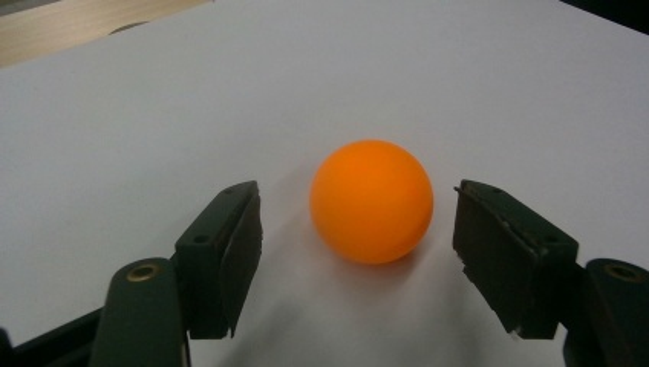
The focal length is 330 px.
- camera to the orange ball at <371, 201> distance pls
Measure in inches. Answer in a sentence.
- It's 3.7 inches away.
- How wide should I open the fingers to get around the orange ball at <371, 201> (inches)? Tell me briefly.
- Somewhere near 1.5 inches.
